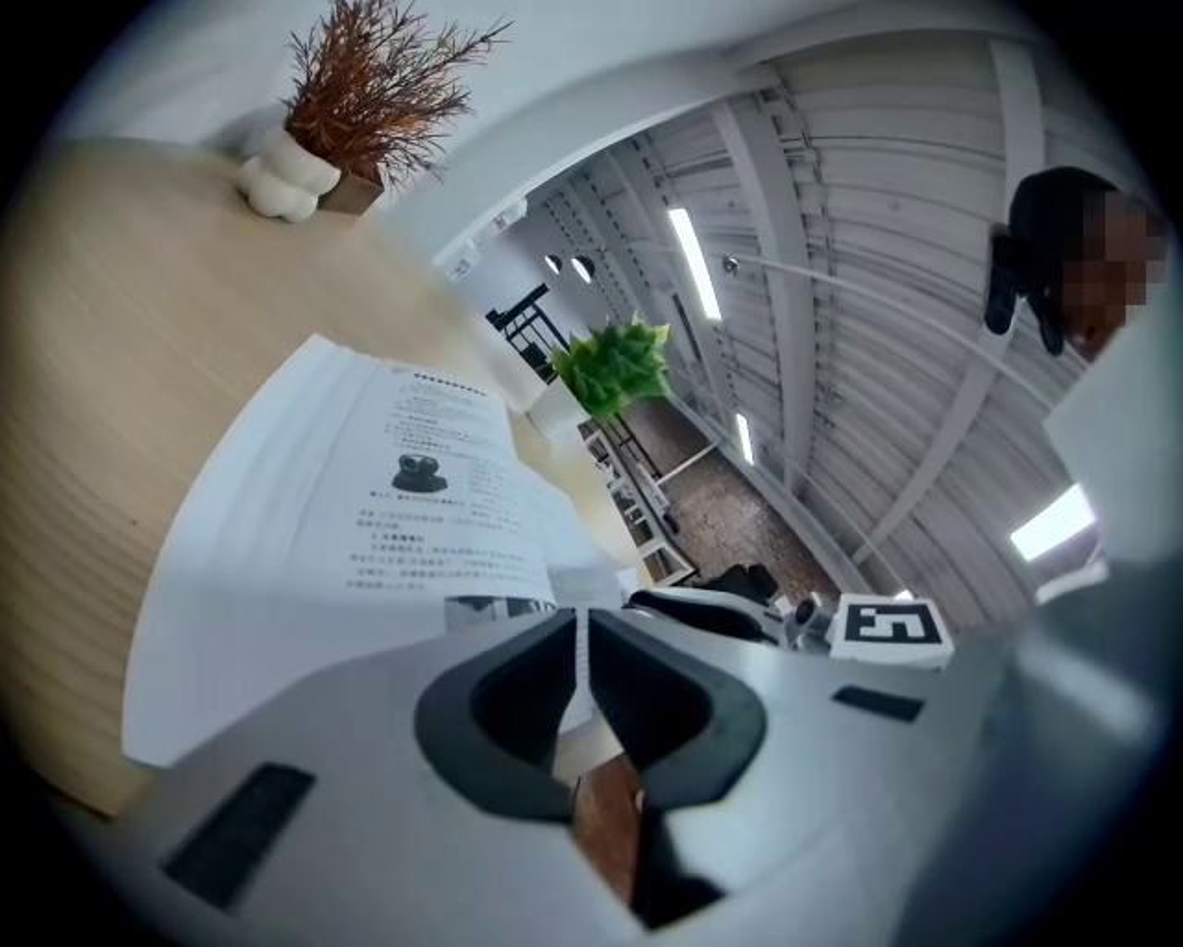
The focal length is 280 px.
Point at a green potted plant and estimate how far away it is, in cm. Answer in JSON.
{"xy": [610, 370], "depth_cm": 48.6}
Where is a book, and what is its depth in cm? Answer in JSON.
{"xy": [366, 511], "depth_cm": 10.8}
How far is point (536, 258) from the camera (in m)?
4.273
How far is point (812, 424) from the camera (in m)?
2.886
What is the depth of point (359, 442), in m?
0.132
